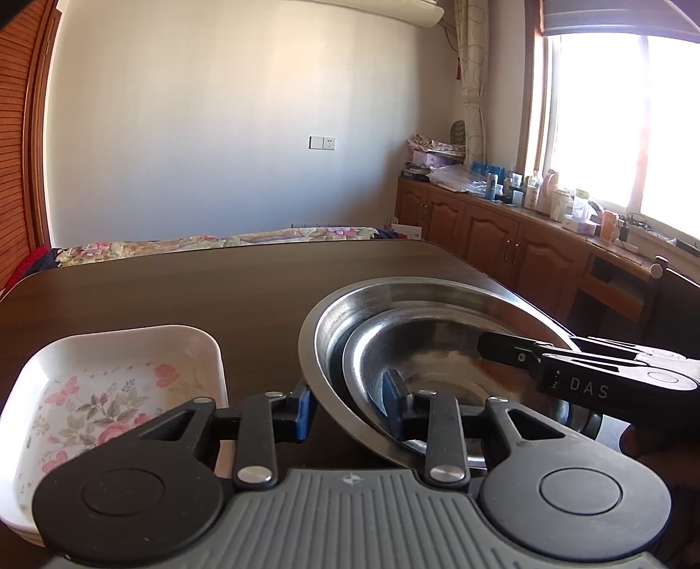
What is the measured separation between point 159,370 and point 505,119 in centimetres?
209.9

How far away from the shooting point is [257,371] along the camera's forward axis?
0.210 metres

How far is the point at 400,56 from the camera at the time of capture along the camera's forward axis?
1728 mm

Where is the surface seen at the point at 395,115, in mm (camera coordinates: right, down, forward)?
(274, -1275, 1931)

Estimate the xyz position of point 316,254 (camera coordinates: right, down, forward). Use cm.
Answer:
(-4.9, -6.5, 42.0)

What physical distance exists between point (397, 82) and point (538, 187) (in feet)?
3.895

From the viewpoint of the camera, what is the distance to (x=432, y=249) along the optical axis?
0.499 m

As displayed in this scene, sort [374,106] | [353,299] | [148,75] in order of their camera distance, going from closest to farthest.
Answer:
[353,299]
[148,75]
[374,106]

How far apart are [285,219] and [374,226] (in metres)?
0.631

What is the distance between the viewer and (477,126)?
1724 millimetres

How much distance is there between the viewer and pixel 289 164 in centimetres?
186.5

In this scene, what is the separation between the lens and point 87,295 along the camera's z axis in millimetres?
266

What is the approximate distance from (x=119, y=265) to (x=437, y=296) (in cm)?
38.5

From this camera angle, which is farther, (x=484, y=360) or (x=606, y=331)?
(x=606, y=331)

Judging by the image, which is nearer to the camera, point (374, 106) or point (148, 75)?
point (148, 75)

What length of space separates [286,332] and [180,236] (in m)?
1.921

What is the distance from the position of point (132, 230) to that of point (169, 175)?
0.415 m

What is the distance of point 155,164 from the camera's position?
5.087 feet

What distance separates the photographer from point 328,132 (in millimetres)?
1852

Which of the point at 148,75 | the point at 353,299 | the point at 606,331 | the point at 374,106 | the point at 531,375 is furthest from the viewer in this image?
the point at 374,106

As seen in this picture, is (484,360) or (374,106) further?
(374,106)

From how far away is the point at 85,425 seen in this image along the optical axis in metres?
0.134

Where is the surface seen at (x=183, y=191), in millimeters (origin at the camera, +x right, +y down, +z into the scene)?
(-1031, -686, 1692)
